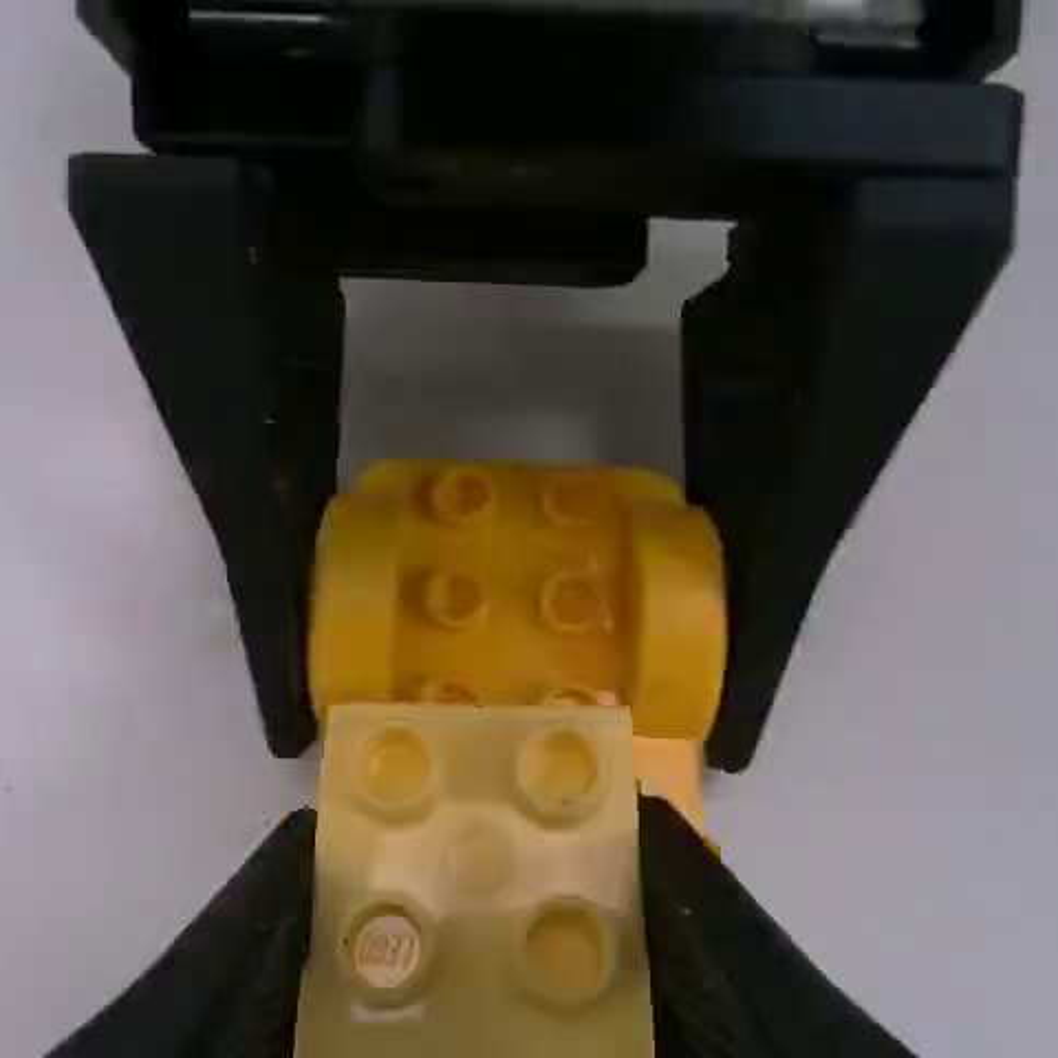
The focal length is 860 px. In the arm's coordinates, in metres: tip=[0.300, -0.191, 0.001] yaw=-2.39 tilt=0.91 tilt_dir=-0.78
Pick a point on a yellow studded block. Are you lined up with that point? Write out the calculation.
Yellow studded block: at (479, 898)
Spot straight below the gripper: (479, 849)
Offset right in the image: about 0.000 m
Offset up in the image: about -0.006 m
Image right, in the arm's axes = (cos(yaw), sin(yaw)) = (cos(-2.39), sin(-2.39)) = (-0.731, -0.683)
Image up, in the arm's axes = (-sin(yaw), cos(yaw)) = (0.683, -0.731)
Move = offset right * image right + offset up * image up = 0.000 * (-0.731, -0.683) + (-0.006) * (0.683, -0.731) = (-0.004, 0.004) m
New position = tip + move = (0.300, -0.191) + (-0.004, 0.004) = (0.296, -0.187) m
Length of the move = sqrt((-0.004)^2 + 0.004^2) = 0.006 m
Lined up (within 0.02 m)? 0.006 < 0.02, so yes
